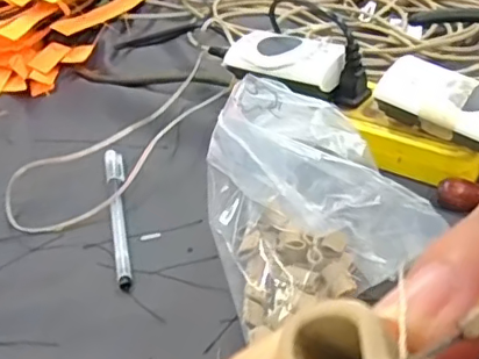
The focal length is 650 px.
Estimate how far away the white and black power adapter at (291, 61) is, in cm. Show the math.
Edge pixels: (227, 49), (340, 79)
Real size ≈ 8.7 cm
Size in pixels = √((340 - 227)² + (79 - 49)²) = 117 px
Depth = focal length × real size / size in pixels = 650 × 8.7 / 117 = 48.3 cm
